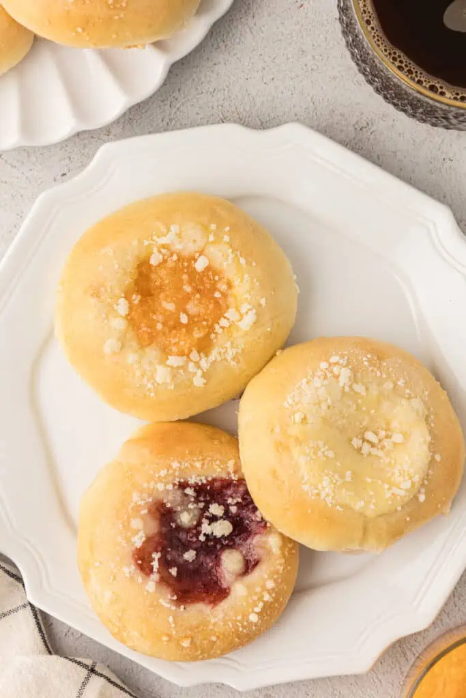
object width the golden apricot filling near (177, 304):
4 centimetres.
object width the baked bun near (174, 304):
10 centimetres.
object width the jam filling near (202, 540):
5 centimetres.
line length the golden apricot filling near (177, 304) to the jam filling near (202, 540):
10 centimetres.
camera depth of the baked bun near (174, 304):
43 centimetres.
